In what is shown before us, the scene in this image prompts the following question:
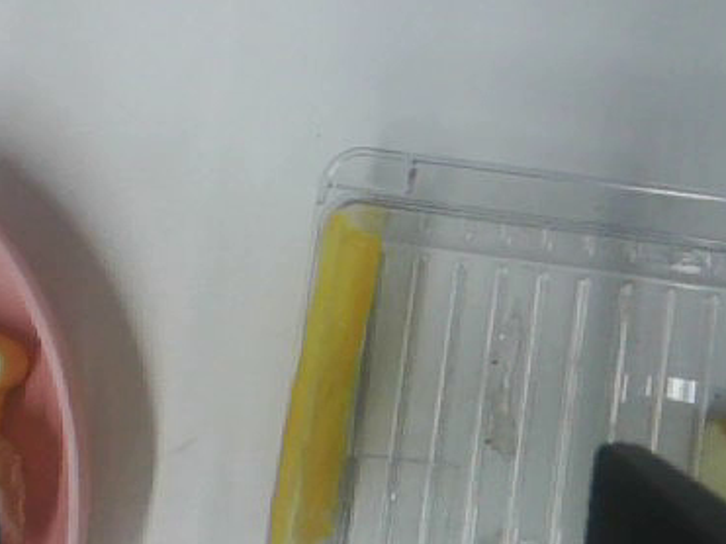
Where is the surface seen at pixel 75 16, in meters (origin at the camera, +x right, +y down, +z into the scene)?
(-0.080, -0.071, 0.267)

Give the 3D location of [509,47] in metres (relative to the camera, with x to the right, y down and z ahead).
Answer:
(0.039, -0.060, 0.267)

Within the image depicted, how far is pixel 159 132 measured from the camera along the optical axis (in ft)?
0.872

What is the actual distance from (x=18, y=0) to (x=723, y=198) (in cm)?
19.7

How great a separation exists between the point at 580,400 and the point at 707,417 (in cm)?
3.2

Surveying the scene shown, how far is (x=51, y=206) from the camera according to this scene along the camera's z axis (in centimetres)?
26.5

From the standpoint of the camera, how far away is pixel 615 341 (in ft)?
0.862

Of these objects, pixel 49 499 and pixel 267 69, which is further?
pixel 267 69

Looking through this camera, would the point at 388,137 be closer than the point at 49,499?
No

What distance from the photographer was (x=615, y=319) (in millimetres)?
263

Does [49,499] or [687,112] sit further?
[687,112]

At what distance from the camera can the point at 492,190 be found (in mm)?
265

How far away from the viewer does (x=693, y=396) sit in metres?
0.262

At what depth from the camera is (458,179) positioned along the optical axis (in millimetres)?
265

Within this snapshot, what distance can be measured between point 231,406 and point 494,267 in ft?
0.261

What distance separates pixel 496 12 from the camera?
267 millimetres

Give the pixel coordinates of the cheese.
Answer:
(316, 408)

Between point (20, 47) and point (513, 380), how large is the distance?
0.534 ft
